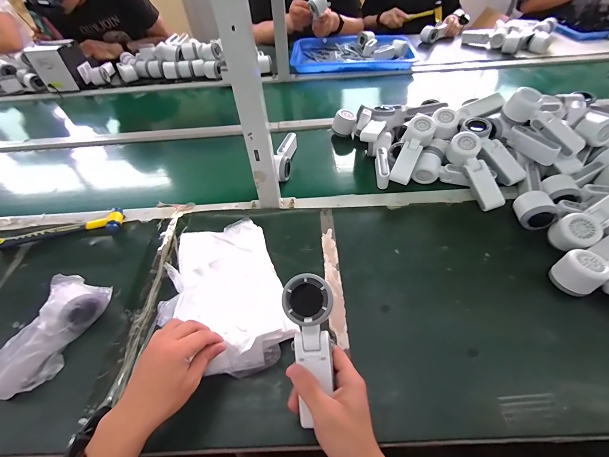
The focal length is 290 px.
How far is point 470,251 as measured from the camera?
0.534 metres

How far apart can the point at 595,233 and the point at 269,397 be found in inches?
22.49

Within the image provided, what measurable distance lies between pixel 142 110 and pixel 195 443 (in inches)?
53.66

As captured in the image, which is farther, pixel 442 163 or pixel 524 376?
pixel 442 163

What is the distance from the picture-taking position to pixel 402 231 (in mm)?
575

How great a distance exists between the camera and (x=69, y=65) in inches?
41.77

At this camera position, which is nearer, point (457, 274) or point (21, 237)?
point (457, 274)

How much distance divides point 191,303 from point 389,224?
1.273 feet

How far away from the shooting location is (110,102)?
1.177 metres

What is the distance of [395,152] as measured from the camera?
656 mm

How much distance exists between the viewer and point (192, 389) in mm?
345

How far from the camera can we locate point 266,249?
53.0cm

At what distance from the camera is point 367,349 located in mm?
446

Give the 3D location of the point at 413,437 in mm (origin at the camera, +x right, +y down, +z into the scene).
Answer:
(134, 257, 363)

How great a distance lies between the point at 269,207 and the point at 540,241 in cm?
51.8

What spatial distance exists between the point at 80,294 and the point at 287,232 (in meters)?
0.354

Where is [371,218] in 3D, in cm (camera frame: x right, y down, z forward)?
(13.6, -2.0, 59.9)

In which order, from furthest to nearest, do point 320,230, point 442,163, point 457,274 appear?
point 442,163 → point 320,230 → point 457,274

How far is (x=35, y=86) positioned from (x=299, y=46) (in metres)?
1.042

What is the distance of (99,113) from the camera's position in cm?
122.0

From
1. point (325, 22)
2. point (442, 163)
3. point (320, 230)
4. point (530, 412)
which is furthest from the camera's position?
point (325, 22)

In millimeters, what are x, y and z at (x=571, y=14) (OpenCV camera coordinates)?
(1142, -913, 1260)

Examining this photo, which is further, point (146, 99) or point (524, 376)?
point (146, 99)
